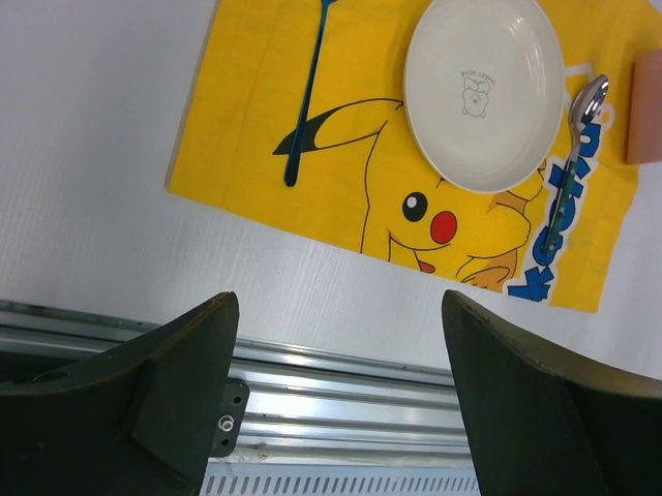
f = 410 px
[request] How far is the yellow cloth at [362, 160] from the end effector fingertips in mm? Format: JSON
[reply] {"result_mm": 245}
